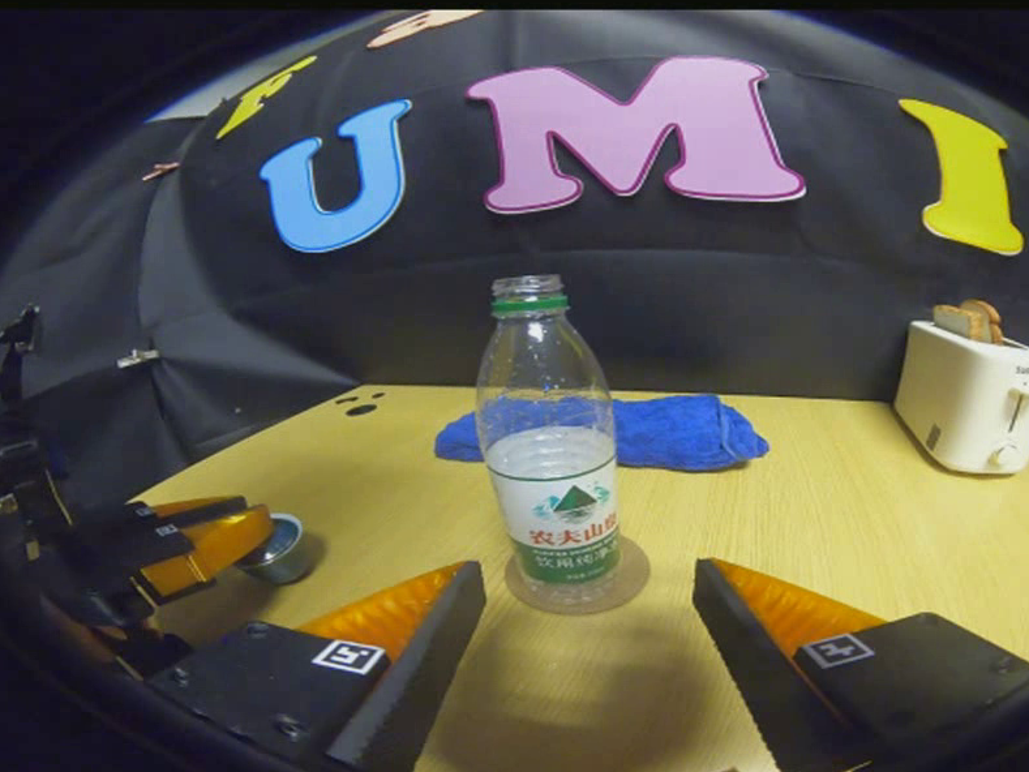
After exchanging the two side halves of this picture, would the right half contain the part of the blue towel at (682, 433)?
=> no
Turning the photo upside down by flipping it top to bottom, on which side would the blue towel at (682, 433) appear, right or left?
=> right
